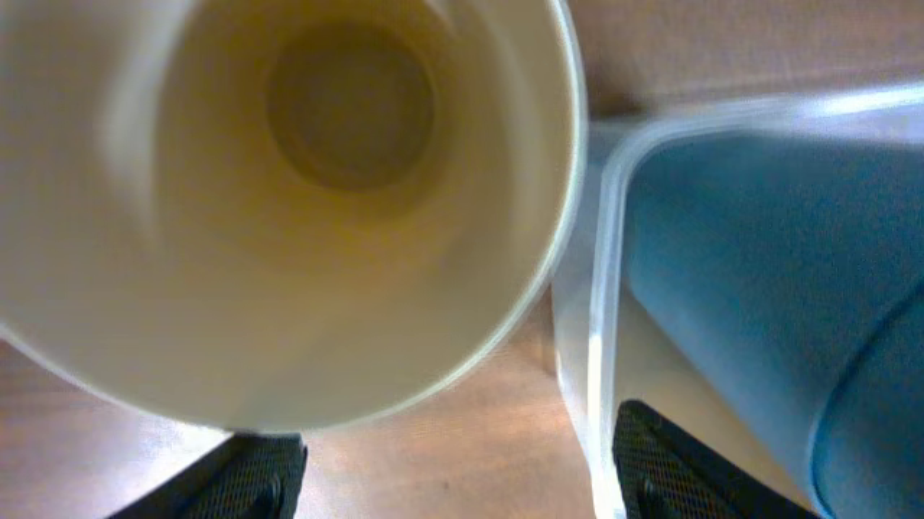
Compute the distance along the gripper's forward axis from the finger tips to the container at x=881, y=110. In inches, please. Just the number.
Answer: 7.7
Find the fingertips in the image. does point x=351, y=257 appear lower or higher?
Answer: higher
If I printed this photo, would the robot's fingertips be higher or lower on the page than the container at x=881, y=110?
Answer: lower
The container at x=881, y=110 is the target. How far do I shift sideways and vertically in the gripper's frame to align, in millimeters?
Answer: 230 right and 34 up
